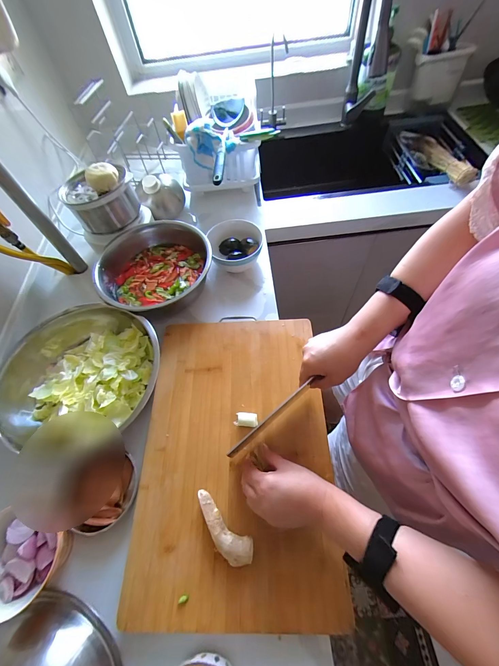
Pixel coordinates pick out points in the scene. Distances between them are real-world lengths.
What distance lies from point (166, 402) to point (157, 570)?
24.5 centimetres

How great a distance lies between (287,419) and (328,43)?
1.402 meters

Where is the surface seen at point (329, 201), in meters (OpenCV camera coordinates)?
(0.246, -0.405, 0.824)

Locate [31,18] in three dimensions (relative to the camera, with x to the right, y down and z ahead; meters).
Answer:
(-0.636, -0.918, 0.783)

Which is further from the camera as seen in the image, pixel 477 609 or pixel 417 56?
pixel 417 56

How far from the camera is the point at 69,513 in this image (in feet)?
1.358

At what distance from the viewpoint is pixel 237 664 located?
351mm

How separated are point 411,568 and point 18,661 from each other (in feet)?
1.698

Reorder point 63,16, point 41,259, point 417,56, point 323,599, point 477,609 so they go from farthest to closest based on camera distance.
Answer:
point 417,56 → point 63,16 → point 41,259 → point 323,599 → point 477,609

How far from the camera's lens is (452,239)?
32.3cm

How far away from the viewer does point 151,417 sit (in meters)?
0.498

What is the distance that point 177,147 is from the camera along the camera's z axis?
0.701 meters

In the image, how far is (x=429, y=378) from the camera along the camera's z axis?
26.7 centimetres

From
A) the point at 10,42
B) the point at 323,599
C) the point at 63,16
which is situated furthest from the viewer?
the point at 63,16

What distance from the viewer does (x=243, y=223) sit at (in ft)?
2.202

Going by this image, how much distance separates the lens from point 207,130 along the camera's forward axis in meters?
0.657

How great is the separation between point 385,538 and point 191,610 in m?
0.281

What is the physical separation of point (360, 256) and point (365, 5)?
0.785m

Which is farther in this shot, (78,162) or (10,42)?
(78,162)

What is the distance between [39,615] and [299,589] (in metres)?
0.374

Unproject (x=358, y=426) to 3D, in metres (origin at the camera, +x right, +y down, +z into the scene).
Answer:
(0.167, 0.144, 0.411)

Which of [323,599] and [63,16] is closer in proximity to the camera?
[323,599]

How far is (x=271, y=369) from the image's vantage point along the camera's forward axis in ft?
1.739
